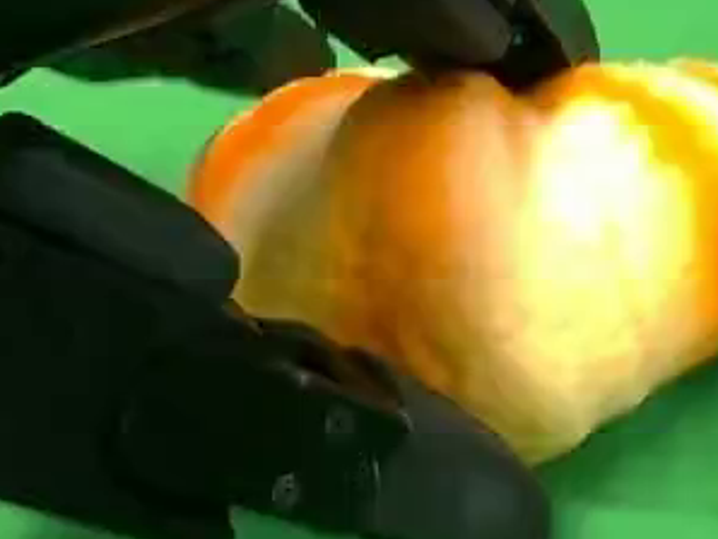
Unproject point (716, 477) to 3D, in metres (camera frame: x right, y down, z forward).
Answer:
(0.052, 0.030, 0.136)

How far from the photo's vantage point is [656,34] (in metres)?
0.24

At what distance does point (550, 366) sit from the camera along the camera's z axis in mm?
123

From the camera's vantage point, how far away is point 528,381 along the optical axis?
123 millimetres

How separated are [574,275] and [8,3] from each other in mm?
82

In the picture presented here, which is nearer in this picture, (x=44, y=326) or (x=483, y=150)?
(x=44, y=326)

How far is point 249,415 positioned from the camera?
9.2 cm

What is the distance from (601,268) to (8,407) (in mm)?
75

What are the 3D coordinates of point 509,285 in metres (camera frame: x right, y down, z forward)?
(0.019, 0.002, 0.122)

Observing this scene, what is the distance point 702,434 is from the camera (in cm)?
14.2

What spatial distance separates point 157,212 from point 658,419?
0.290ft

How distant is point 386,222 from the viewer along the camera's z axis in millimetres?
126

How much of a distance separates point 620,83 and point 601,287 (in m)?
0.03

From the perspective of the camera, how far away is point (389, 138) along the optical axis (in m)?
0.13

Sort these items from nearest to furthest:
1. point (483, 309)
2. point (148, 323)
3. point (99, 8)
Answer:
point (99, 8), point (148, 323), point (483, 309)

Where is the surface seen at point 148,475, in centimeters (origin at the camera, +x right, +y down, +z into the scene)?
(-1.9, 1.8, 8.7)

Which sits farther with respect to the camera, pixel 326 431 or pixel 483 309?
pixel 483 309

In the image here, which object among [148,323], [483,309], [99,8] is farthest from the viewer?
[483,309]

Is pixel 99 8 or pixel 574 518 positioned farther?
pixel 574 518

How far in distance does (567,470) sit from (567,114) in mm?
53

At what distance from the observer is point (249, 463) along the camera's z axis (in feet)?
0.30

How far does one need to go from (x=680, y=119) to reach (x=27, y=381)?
0.10 m

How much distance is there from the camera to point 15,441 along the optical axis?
0.08 meters
